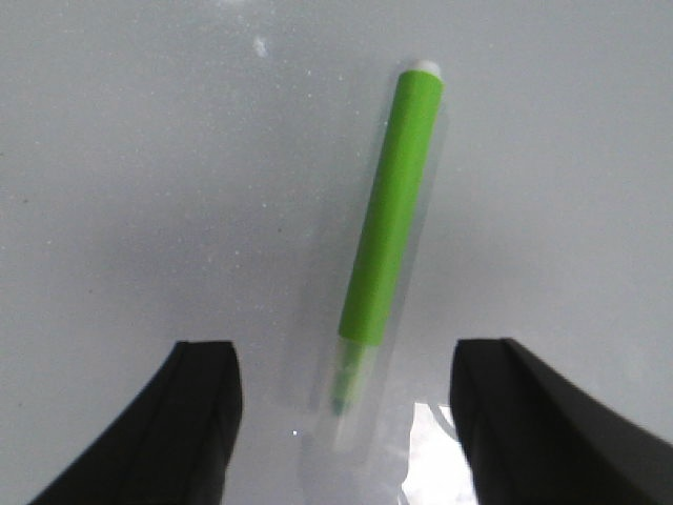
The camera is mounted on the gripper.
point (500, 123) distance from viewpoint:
186 millimeters
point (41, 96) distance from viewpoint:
194 millimeters
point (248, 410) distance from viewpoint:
186 millimeters
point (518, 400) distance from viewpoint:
91 millimeters
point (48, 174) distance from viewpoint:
193 millimeters
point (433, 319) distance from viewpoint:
184 millimeters
